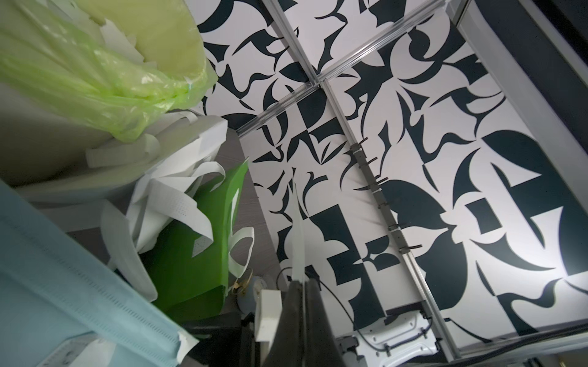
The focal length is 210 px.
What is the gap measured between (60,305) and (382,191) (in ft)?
2.489

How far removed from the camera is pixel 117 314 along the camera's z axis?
0.155 m

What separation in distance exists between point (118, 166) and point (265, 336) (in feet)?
0.917

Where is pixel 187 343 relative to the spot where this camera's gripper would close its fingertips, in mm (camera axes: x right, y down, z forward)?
(-101, 90, 88)

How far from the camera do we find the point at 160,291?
270 mm

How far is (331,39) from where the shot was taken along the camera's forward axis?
0.732 meters

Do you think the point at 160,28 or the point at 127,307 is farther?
the point at 160,28

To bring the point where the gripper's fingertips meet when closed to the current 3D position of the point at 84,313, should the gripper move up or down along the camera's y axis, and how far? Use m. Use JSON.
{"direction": "down", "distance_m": 0.038}

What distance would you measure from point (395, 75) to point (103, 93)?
0.862m

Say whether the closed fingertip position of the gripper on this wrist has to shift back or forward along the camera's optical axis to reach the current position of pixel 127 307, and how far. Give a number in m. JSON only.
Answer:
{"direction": "forward", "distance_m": 0.065}

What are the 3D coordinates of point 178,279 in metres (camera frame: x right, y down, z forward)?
(-0.157, 0.125, 0.266)

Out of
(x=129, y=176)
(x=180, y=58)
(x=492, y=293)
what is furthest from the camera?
(x=492, y=293)

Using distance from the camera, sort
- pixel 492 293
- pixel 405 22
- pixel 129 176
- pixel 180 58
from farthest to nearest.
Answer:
pixel 405 22
pixel 492 293
pixel 180 58
pixel 129 176

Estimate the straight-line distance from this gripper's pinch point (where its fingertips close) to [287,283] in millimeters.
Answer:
807

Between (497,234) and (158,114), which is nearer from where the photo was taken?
(158,114)

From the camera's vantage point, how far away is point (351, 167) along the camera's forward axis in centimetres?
81.4

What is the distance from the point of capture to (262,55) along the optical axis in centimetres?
68.1

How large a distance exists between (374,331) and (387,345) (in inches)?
1.04

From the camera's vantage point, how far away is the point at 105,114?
192mm

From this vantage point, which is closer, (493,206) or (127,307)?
(127,307)

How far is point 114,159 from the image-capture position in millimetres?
254

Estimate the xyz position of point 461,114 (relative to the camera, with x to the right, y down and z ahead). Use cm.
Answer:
(54.6, -19.8, 69.2)

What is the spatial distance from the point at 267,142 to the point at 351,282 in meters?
0.661

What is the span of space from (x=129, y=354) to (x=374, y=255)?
73.0cm

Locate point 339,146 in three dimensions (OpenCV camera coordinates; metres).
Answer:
(0.164, -0.115, 0.839)

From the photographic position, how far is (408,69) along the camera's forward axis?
2.523ft

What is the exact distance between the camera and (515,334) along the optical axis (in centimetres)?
59.6
